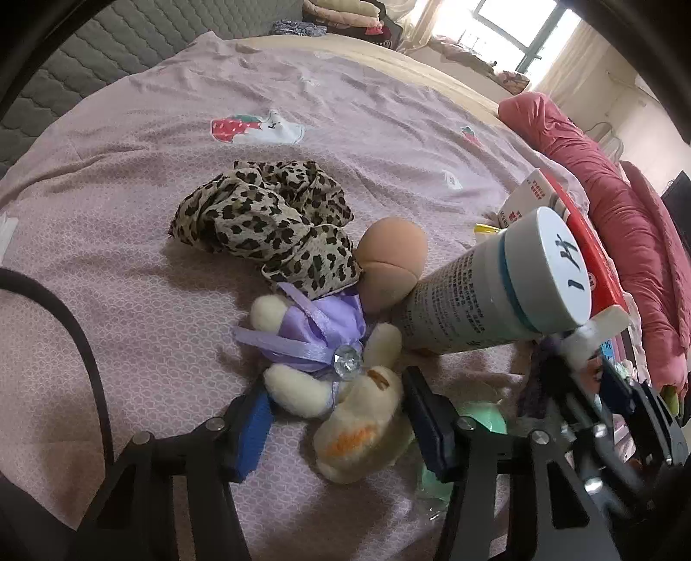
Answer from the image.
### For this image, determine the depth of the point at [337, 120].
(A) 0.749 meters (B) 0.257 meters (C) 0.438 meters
(B) 0.257 meters

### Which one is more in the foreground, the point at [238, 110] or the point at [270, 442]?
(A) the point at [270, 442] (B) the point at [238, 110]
(A) the point at [270, 442]

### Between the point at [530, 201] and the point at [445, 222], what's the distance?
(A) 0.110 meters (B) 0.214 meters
(A) 0.110 meters

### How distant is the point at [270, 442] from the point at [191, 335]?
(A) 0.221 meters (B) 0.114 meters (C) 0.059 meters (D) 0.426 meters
(C) 0.059 meters

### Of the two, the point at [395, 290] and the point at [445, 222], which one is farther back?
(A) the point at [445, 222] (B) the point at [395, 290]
(A) the point at [445, 222]

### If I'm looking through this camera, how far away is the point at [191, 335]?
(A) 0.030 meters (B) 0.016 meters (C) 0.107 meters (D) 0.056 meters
(C) 0.107 meters

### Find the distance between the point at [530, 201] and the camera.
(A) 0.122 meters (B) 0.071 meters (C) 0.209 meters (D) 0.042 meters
(C) 0.209 meters

